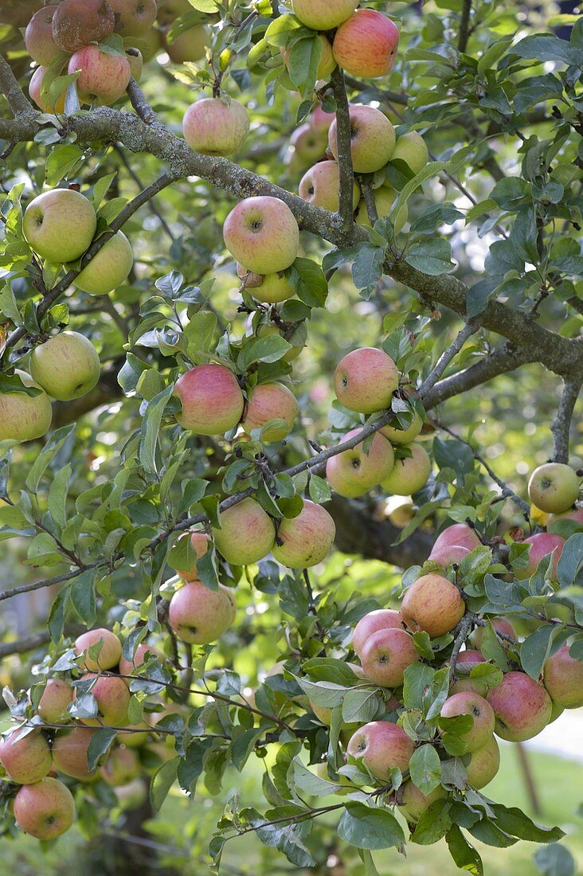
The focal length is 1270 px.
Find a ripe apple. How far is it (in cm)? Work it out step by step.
Location: (262, 234)
Edge pixels: (237, 204), (287, 267)
Size in pixels = √((287 - 237)² + (267 - 204)²) = 80 px
True size ≈ 7.3 cm
Depth = focal length × true size / size in pixels = 1270 × 7.3 / 80 = 115.9 cm
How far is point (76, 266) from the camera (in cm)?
118.7
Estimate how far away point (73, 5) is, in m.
1.186
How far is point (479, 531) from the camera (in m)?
1.253
